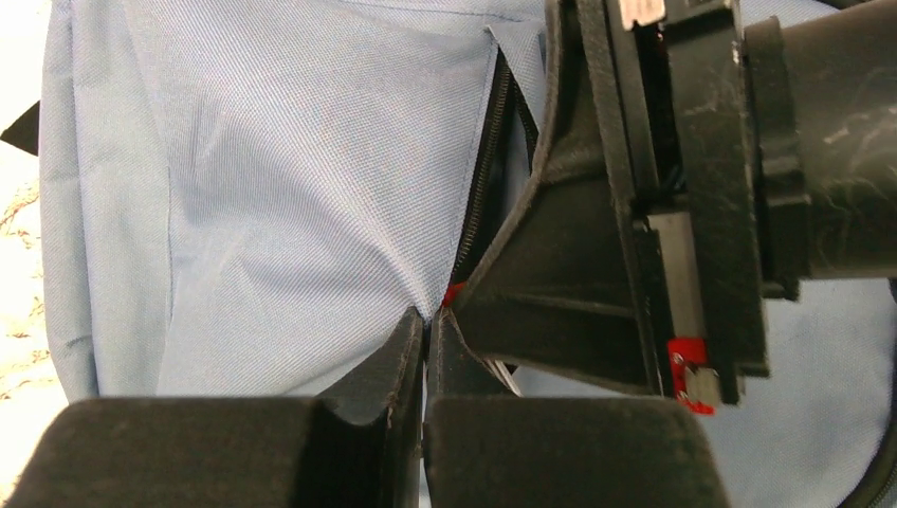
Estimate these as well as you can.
[request] Along the approach direction, how far is the dark zipper located at column 480, row 202 past the fingertips in cm? Use a full sentence.
[reply] The along-axis distance from the fingertips to the dark zipper located at column 480, row 202 works out to 3.6 centimeters.
[request] Say whether the arm needs to shift left or right to align with the dark zipper located at column 480, row 202. Use a full sentence.
[reply] With the gripper as reference, the dark zipper located at column 480, row 202 sits to the right.
